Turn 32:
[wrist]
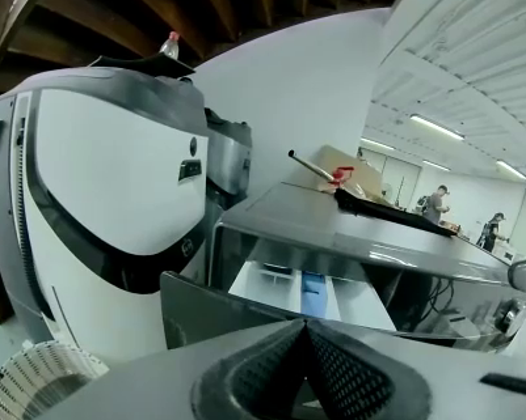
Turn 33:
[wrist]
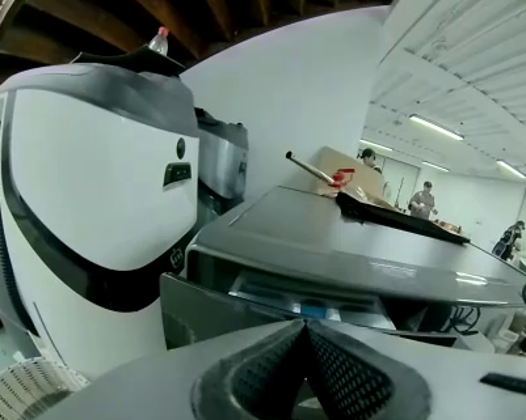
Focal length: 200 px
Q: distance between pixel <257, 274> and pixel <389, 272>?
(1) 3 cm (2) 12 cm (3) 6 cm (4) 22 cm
(2) 12 cm
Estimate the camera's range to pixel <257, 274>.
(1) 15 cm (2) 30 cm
(1) 15 cm
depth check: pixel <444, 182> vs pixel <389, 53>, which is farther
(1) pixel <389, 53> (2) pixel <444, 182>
(2) pixel <444, 182>
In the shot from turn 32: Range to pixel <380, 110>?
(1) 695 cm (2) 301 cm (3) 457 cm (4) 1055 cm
(2) 301 cm
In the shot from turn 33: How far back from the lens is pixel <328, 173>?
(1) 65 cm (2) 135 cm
(2) 135 cm
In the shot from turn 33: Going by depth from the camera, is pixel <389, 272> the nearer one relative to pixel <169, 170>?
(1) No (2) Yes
(2) Yes
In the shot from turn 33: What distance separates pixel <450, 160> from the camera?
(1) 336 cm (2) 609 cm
(1) 336 cm
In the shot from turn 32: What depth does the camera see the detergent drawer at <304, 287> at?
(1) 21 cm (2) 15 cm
(1) 21 cm
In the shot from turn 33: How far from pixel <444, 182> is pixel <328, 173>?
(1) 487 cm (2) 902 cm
(1) 487 cm
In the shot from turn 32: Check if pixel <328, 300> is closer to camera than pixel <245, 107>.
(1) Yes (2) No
(1) Yes
